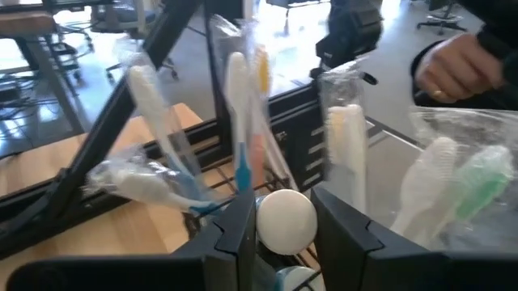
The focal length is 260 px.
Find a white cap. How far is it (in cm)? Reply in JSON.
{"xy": [286, 212], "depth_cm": 9.3}
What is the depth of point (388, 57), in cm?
301.1
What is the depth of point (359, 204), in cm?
12.1
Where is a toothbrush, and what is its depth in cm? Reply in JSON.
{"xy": [429, 174], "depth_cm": 10.2}
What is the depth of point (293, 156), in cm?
47.4
